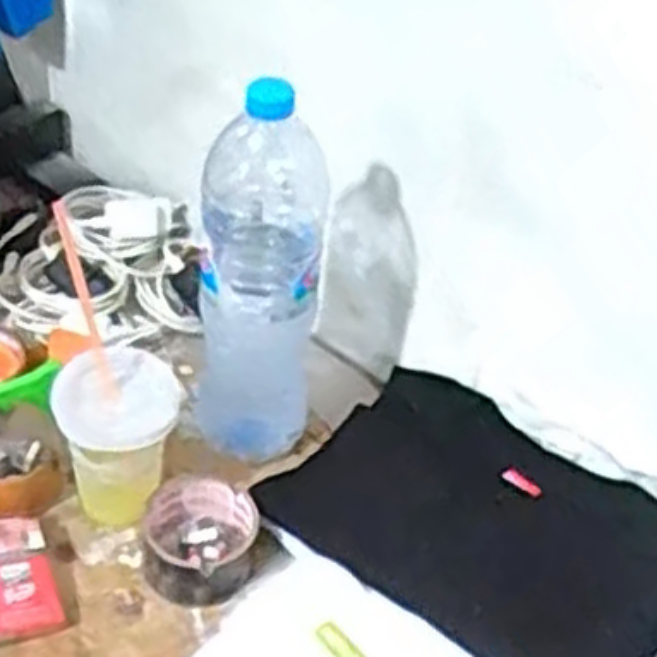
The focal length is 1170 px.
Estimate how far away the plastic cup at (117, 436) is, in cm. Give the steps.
Endpoints: (117, 346), (117, 528)
Actual size ≈ 13.2 cm
Apparent size = 528 − 346 = 182 px
Distance = focal length × actual size / apparent size = 1170 × 13.2 / 182 = 84.9 cm
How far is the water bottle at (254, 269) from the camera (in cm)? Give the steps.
Endpoints: (269, 77), (259, 462)
Actual size ≈ 28.0 cm
Apparent size = √((269 − 259)² + (462 − 77)²) = 385 px
Distance = focal length × actual size / apparent size = 1170 × 28.0 / 385 = 85.1 cm
